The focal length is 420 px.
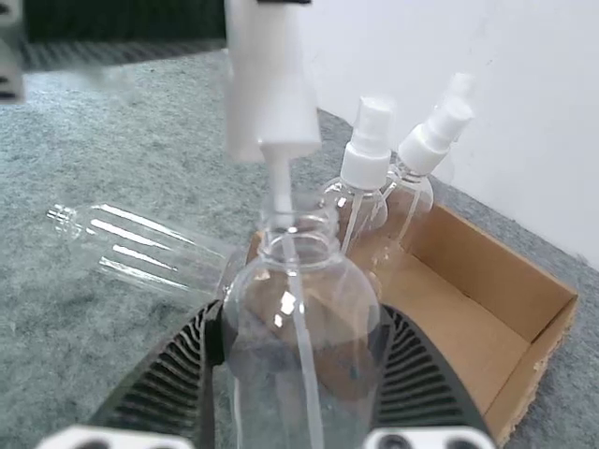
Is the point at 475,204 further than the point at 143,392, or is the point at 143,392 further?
the point at 475,204

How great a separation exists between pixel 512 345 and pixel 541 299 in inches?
1.60

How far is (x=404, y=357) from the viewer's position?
3.80 inches

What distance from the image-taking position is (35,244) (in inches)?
10.68

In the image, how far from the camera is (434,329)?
1.009 ft

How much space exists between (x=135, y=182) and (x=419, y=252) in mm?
246

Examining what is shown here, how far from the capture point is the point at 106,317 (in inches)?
9.65

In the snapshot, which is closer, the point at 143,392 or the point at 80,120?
the point at 143,392

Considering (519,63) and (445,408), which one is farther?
(519,63)

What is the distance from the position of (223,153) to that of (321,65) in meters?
0.225

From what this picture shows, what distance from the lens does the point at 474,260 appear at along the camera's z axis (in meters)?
0.335

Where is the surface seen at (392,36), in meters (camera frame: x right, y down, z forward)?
(0.097, -0.218, 0.490)

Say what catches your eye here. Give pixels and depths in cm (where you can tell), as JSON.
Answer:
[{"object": "bare clear bottle", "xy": [132, 247]}, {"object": "cardboard box", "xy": [487, 310], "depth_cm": 33.9}]

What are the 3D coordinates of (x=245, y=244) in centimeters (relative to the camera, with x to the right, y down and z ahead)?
(-4.8, 1.5, 32.3)

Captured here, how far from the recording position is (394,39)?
1.606ft

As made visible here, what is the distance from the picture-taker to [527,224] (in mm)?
465

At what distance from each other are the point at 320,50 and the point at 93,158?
32.8 cm

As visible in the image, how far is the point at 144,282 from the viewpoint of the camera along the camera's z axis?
271 mm
